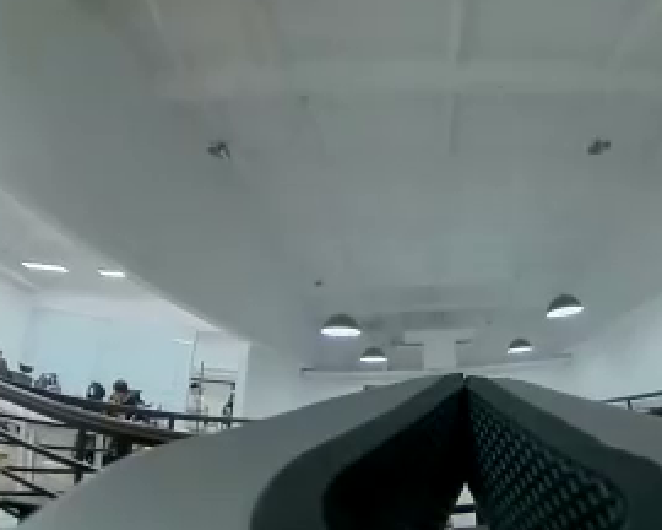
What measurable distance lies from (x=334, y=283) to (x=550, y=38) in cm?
539.9

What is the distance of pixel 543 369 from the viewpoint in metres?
6.454

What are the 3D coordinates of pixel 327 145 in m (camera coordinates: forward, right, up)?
(3.755, -0.077, 1.195)

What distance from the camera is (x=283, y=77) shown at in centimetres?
299.1

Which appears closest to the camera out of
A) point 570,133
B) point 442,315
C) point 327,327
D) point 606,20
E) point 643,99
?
point 606,20

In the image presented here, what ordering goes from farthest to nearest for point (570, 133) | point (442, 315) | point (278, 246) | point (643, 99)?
point (442, 315) > point (278, 246) > point (570, 133) > point (643, 99)

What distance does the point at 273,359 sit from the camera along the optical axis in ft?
23.480

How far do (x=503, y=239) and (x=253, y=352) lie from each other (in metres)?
4.477

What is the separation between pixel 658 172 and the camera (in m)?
3.173

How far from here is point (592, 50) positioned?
2.065m

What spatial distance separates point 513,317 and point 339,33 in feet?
20.593

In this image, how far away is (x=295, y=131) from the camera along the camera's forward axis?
3613 millimetres

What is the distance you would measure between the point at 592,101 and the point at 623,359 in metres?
4.801

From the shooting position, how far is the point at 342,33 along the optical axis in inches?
98.41

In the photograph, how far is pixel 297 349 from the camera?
7632 millimetres

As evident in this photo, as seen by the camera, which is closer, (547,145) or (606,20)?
(606,20)

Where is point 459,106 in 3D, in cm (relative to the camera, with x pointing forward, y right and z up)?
(293.8, 107.4, 140.0)

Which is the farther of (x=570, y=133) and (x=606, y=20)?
(x=570, y=133)

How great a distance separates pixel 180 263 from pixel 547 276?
5.666 metres

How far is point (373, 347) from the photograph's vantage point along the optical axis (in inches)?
297.73

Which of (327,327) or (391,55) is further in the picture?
(327,327)

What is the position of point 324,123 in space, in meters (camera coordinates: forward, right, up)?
(3.461, -0.109, 1.321)

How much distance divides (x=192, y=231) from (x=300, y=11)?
2.652 metres
